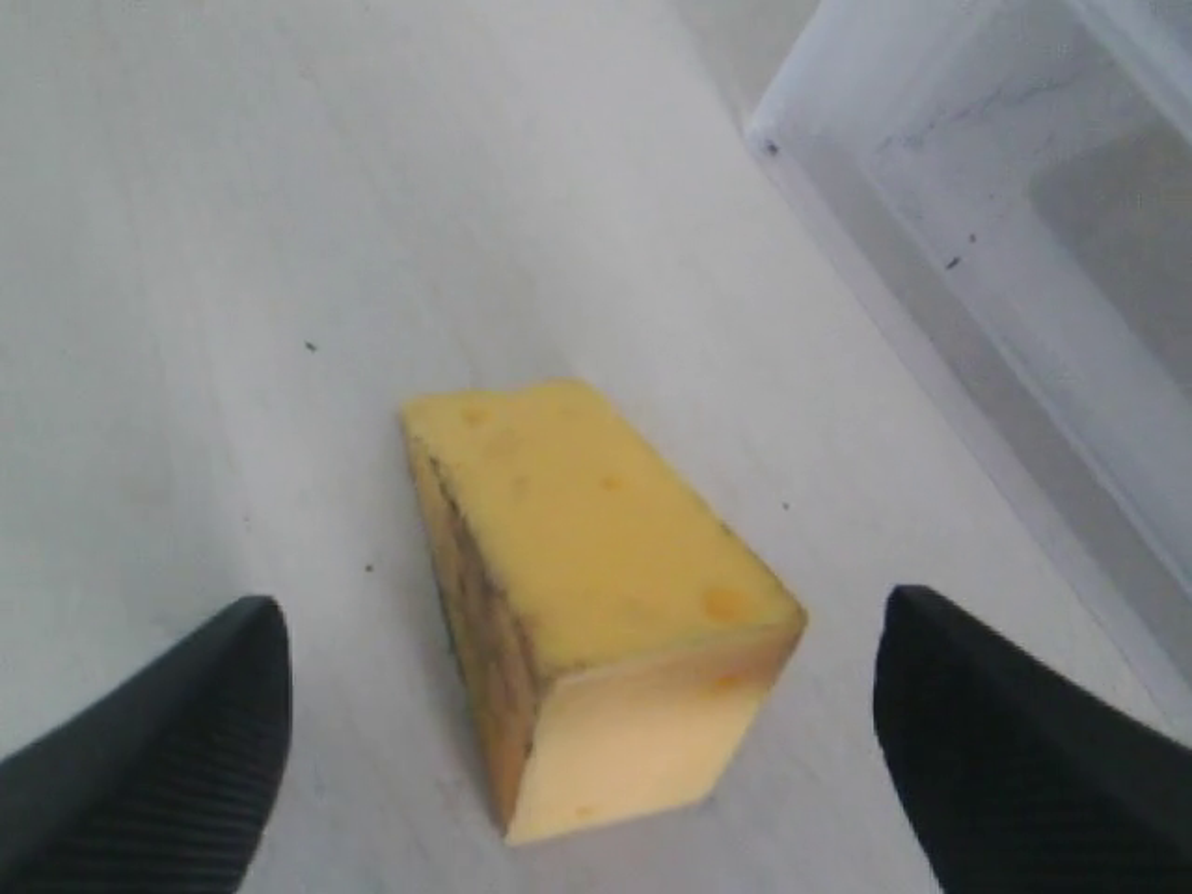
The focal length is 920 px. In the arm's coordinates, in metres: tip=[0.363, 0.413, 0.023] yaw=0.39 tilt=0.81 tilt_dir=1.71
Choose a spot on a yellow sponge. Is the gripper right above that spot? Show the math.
Yellow sponge: pixel (596, 596)
Going straight down, the gripper lands at: (587, 652)
Offset right in the picture: about -0.003 m
Offset up in the picture: about 0.004 m
Picture right, in the arm's axes = (cos(yaw), sin(yaw)) = (cos(0.39), sin(0.39)) = (0.925, 0.380)
Picture up, in the arm's axes = (-sin(yaw), cos(yaw)) = (-0.380, 0.925)
Move = offset right * picture right + offset up * picture up = -0.003 * (0.925, 0.380) + 0.004 * (-0.380, 0.925) = (-0.004, 0.003) m
Goal = tip + move = (0.363, 0.413) + (-0.004, 0.003) = (0.359, 0.416) m
Length of the move = sqrt((-0.004)^2 + 0.003^2) = 0.005 m
Lined up (within 0.02 m)? 0.005 < 0.02, so yes
